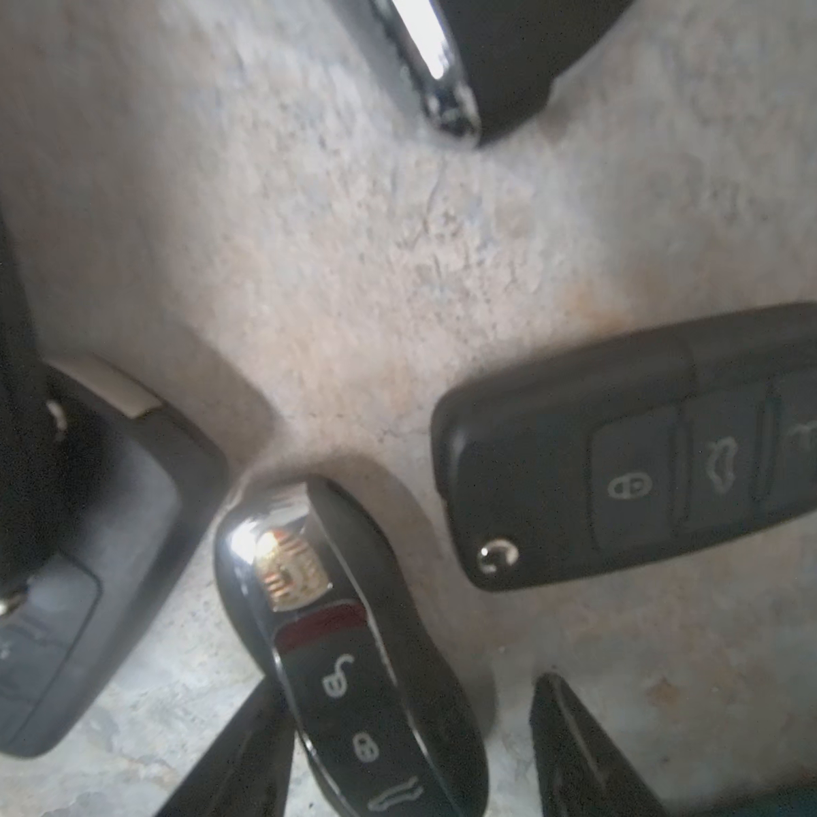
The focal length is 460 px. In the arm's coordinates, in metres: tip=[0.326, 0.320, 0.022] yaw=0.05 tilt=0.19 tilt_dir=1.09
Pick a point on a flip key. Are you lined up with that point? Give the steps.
Flip key: pixel (651, 445)
Going straight down, the gripper lands at: (413, 688)
Offset right in the picture ≈ 0.033 m
Offset up in the picture ≈ 0.054 m
Picture right, in the arm's axes = (cos(yaw), sin(yaw)) = (cos(0.05), sin(0.05)) = (0.999, 0.050)
Picture up, in the arm's axes = (-sin(yaw), cos(yaw)) = (-0.050, 0.999)
Move = offset right × picture right + offset up × picture up = 0.033 × (0.999, 0.050) + 0.054 × (-0.050, 0.999) = (0.030, 0.056) m
New position = tip + move = (0.326, 0.320) + (0.030, 0.056) = (0.356, 0.376) m
Distance to move = √(0.030² + 0.056²) = 0.064 m
Lined up (within 0.02 m)? 0.064 ≥ 0.02, so no
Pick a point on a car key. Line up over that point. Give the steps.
Car key: pixel (353, 636)
Going straight down, the gripper lands at: (413, 688)
Offset right in the picture ≈ -0.012 m
Offset up in the picture ≈ 0.023 m
Picture right, in the arm's axes = (cos(yaw), sin(yaw)) = (cos(0.05), sin(0.05)) = (0.999, 0.050)
Picture up, in the arm's axes = (-sin(yaw), cos(yaw)) = (-0.050, 0.999)
Move = offset right × picture right + offset up × picture up = -0.012 × (0.999, 0.050) + 0.023 × (-0.050, 0.999) = (-0.013, 0.022) m
New position = tip + move = (0.326, 0.320) + (-0.013, 0.022) = (0.313, 0.342) m
Distance to move = √((-0.013)² + 0.022²) = 0.026 m
Lined up to begin with (within 0.02 m)? 0.026 ≥ 0.02, so no
